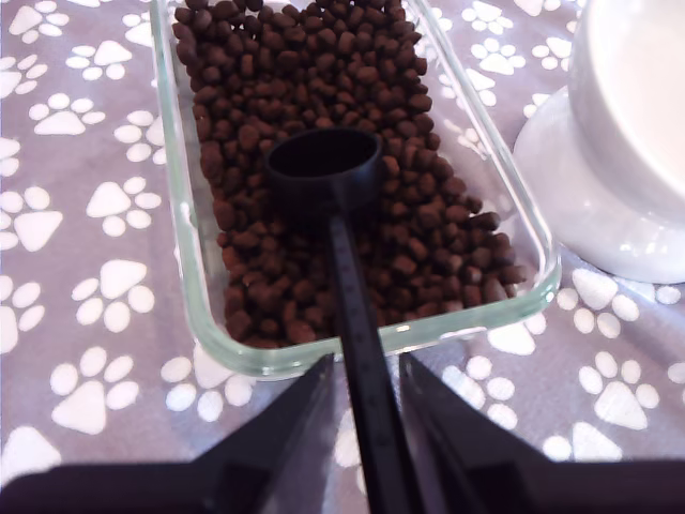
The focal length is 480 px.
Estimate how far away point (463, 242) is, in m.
0.179
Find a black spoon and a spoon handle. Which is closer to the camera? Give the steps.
Black spoon: at (317, 187), depth: about 17.0 cm
Spoon handle: at (365, 361), depth: about 12.1 cm
Depths: 12.1 < 17.0
Closer to the camera: spoon handle
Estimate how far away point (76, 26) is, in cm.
27.7
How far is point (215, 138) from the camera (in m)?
0.198
